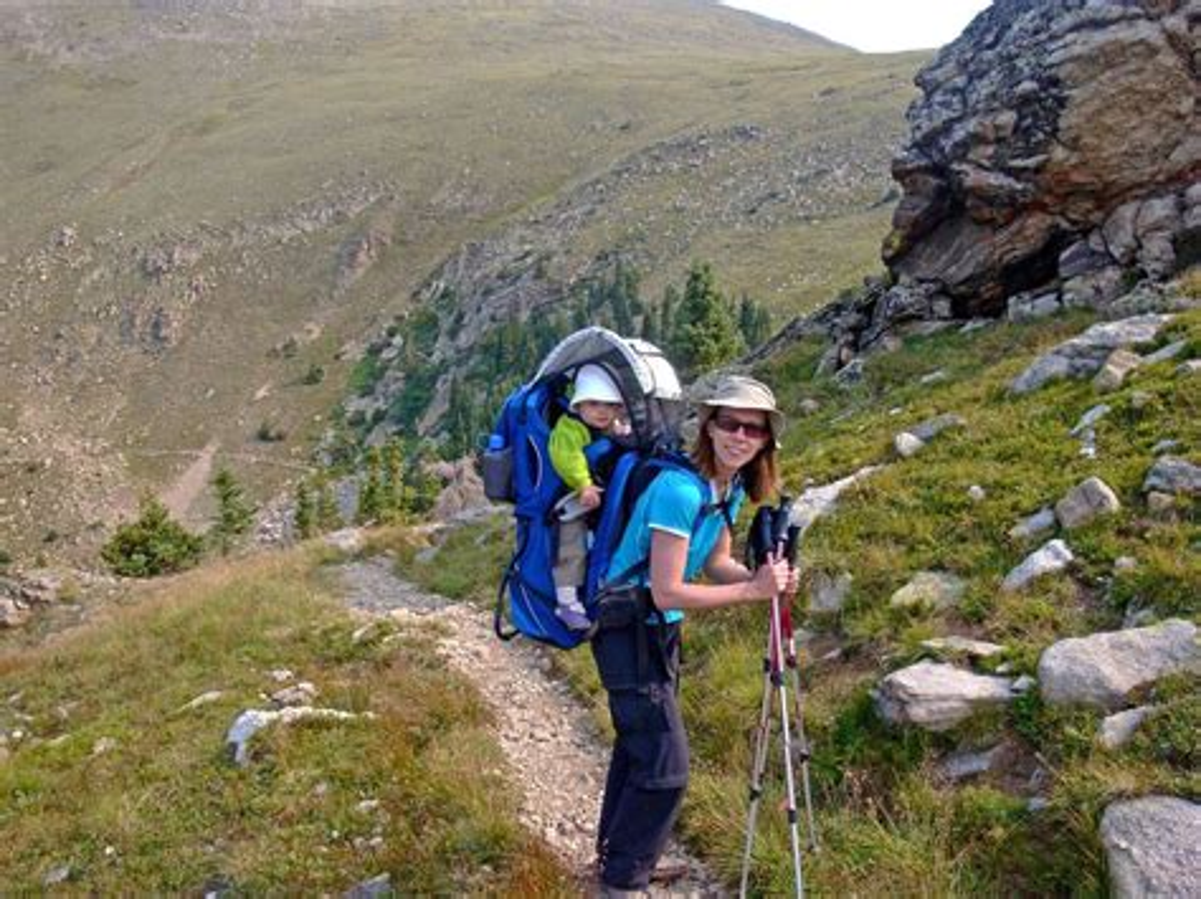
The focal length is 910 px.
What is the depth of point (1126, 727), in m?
5.66
